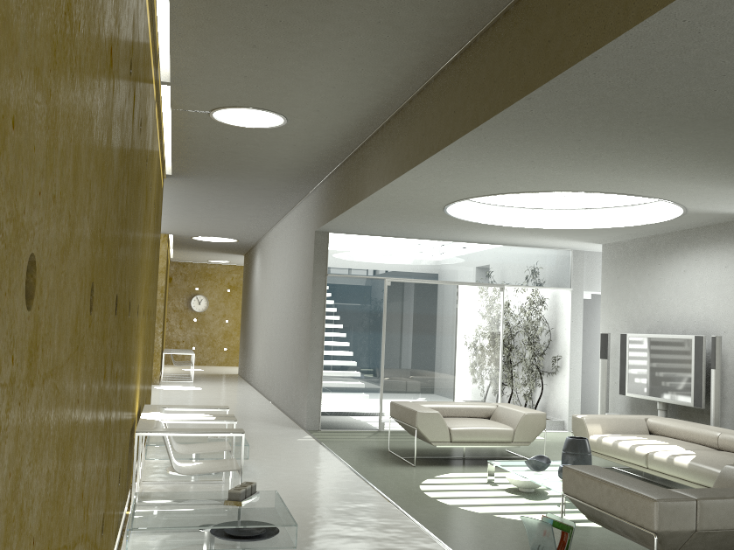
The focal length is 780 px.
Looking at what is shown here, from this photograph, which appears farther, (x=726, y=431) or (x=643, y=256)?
(x=643, y=256)

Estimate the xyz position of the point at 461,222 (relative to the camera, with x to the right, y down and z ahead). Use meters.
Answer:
(1.12, -0.62, 9.20)

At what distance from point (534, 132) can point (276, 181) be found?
19.1ft

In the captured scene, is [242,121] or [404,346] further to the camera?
[404,346]

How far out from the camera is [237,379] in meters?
19.6

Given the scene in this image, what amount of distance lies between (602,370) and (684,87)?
6609 millimetres

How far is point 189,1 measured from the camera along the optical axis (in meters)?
4.66

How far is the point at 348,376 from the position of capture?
418 inches

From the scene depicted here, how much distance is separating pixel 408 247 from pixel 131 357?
6.60 m

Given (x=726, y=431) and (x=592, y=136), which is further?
(x=726, y=431)

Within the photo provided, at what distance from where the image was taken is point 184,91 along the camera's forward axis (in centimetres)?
648

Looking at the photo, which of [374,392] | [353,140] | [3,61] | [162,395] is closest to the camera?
[3,61]

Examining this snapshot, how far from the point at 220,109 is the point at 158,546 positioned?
4036 millimetres

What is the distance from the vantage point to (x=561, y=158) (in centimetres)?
568

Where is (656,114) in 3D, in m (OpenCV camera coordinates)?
(1.67, -0.93, 4.46)

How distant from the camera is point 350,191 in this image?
8.53 metres

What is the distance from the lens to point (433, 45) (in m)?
5.18

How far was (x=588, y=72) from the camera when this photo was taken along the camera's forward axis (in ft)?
12.5

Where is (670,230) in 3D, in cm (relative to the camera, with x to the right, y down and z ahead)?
(359, -53, 910)

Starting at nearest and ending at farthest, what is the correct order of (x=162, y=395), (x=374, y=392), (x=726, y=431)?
1. (x=726, y=431)
2. (x=374, y=392)
3. (x=162, y=395)

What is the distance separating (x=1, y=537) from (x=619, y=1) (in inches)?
124

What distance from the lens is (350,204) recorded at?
8.49 metres

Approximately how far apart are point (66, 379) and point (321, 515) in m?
4.22
